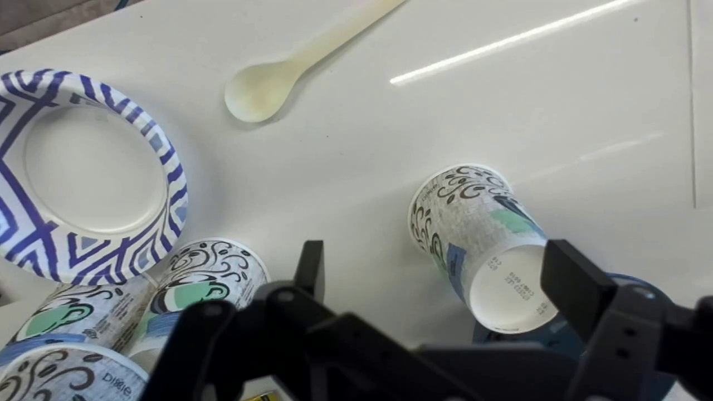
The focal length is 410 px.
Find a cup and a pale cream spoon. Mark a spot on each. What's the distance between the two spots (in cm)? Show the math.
Cup: at (216, 270), depth ≈ 30.1 cm
Pale cream spoon: at (258, 88), depth ≈ 28.5 cm
Gap across the image ≈ 13.5 cm
Depth gap = 30.1 - 28.5 = 1.6 cm
Total distance = √(gap across the image² + depth gap²) = √(13.5² + 1.6²) = 13.6 cm
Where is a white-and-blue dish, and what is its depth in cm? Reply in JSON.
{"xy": [70, 254], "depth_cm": 30.7}
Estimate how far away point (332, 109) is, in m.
0.300
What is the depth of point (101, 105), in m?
0.275
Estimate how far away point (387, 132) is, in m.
0.308
